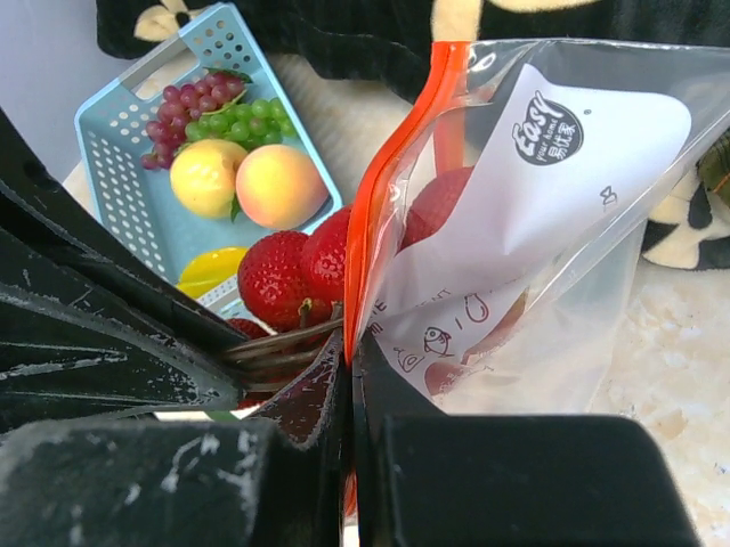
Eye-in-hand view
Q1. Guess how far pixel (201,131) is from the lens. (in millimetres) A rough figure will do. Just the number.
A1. 462

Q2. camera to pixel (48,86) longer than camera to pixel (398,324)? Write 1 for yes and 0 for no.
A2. 1

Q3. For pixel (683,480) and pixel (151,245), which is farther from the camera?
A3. pixel (151,245)

